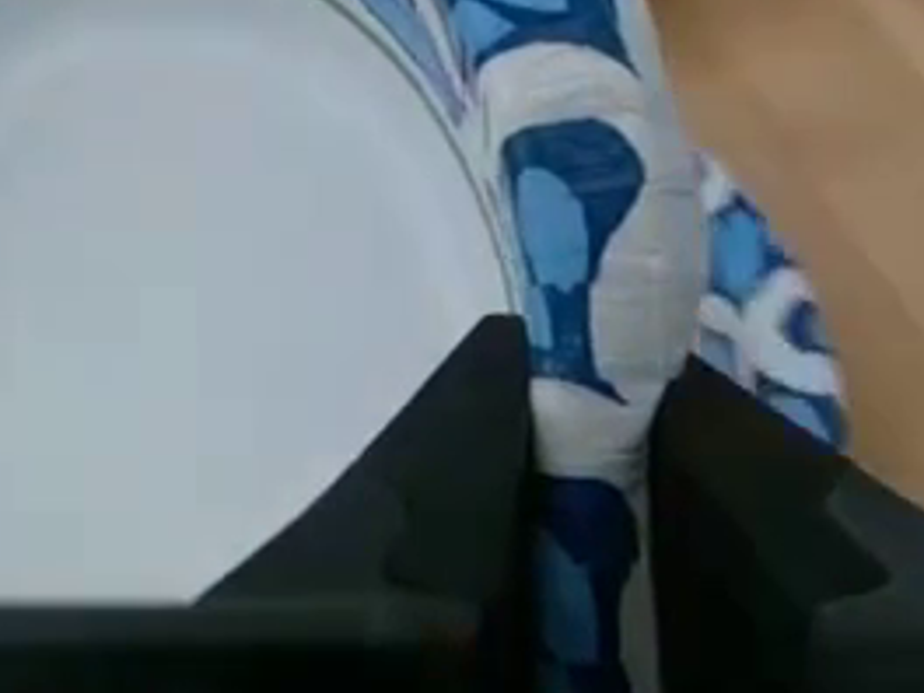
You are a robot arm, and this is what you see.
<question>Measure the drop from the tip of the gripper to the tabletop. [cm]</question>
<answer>around 13.9 centimetres</answer>
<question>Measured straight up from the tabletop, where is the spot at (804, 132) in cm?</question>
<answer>around 0.0 centimetres</answer>
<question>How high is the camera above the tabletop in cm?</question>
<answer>around 23.6 centimetres</answer>
